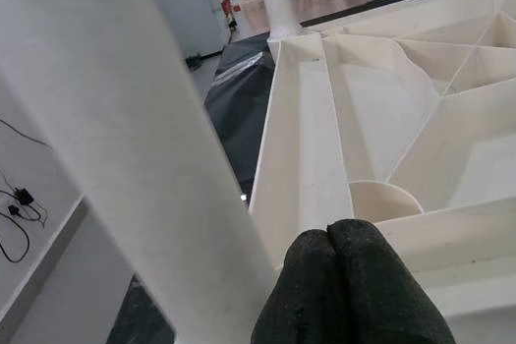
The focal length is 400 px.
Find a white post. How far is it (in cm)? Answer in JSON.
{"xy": [158, 155], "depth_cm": 8.0}
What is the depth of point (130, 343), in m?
0.19
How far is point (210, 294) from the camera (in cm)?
9.1
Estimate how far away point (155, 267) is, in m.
0.09
